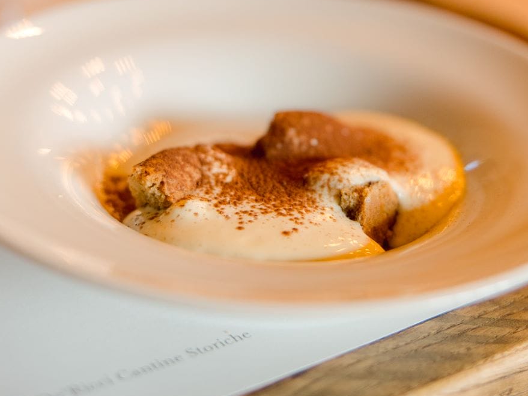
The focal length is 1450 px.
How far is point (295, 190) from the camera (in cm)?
48.0
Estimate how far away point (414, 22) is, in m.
0.581
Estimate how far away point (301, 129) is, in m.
0.509
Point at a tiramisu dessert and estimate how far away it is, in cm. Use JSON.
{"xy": [294, 189], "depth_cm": 48.1}
